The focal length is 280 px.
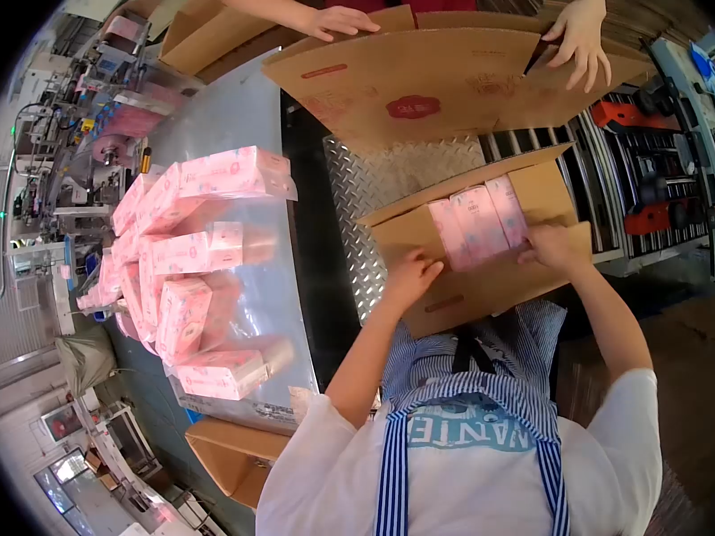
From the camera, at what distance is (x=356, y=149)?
79.6cm

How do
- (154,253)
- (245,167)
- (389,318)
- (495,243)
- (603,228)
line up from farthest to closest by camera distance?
(603,228)
(154,253)
(495,243)
(245,167)
(389,318)

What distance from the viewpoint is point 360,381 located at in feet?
1.189

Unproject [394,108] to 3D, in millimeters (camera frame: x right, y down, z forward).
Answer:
(75, -350, 525)

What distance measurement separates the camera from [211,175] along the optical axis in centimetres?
49.4

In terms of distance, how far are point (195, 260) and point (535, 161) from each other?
2.473 ft

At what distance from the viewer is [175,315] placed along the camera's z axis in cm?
58.7

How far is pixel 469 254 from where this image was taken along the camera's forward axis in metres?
0.532

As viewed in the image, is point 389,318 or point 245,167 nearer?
point 389,318

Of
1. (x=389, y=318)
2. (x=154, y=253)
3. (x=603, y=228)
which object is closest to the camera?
(x=389, y=318)

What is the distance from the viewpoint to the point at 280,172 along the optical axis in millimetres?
549

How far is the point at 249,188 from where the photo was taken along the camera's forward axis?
1.558 ft

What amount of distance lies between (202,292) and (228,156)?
364 millimetres

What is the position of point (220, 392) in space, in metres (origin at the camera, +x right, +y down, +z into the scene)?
(-0.344, 0.302, 0.569)

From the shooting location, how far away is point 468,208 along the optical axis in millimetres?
524

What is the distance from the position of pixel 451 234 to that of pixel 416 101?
30.0 centimetres

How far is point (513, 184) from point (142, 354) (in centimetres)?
280.7

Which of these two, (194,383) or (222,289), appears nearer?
(194,383)

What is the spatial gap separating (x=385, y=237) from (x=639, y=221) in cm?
87.5

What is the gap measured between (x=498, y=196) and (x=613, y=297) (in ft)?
1.011

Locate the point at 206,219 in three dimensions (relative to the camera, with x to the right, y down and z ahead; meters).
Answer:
(-0.474, -0.154, 0.759)

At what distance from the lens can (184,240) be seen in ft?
1.769
